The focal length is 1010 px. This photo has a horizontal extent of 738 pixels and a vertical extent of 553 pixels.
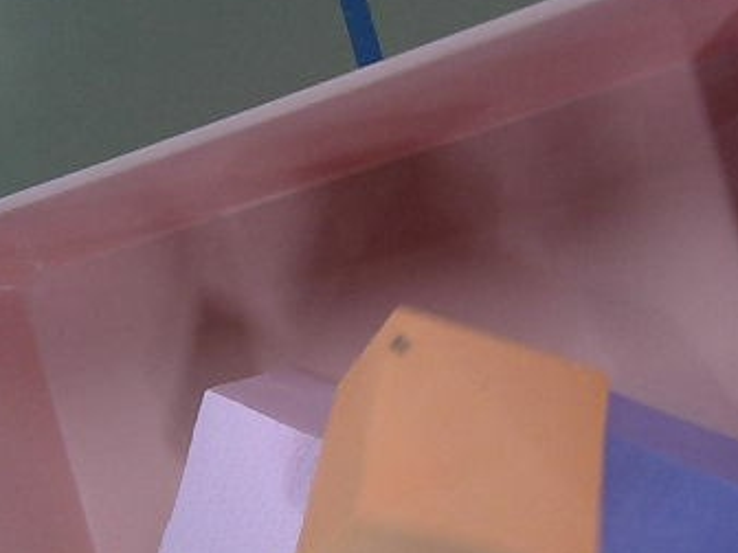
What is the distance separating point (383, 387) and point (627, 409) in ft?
0.36

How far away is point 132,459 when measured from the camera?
1.344ft

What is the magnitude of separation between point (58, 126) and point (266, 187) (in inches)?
4.11

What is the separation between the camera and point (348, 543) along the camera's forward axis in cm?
24.2

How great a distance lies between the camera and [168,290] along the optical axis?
39.8cm

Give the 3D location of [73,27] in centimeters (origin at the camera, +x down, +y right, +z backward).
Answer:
(-9.8, -11.6, -40.6)

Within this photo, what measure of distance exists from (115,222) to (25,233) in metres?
0.03

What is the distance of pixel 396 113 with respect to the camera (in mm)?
301

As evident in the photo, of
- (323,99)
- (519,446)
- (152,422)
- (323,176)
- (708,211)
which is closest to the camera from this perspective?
(519,446)

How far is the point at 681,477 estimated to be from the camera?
273 mm

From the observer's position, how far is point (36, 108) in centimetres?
41.5

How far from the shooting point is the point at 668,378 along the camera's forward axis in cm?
33.7

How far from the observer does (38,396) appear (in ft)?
1.36

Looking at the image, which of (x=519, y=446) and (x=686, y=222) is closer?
(x=519, y=446)

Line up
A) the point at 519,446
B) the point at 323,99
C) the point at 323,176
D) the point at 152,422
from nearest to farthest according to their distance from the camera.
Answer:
the point at 519,446
the point at 323,99
the point at 323,176
the point at 152,422

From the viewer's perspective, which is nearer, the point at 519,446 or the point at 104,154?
the point at 519,446

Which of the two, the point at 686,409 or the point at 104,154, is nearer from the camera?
the point at 686,409

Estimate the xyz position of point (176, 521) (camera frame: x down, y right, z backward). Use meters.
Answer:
(0.077, -0.060, -0.319)

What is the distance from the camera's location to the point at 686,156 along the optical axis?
33.0 cm

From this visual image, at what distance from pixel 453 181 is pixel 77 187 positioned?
0.13 metres

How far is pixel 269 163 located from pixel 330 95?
0.07 meters

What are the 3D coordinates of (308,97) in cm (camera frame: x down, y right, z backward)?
(-4.7, -1.6, -26.9)

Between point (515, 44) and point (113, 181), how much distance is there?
0.12 m
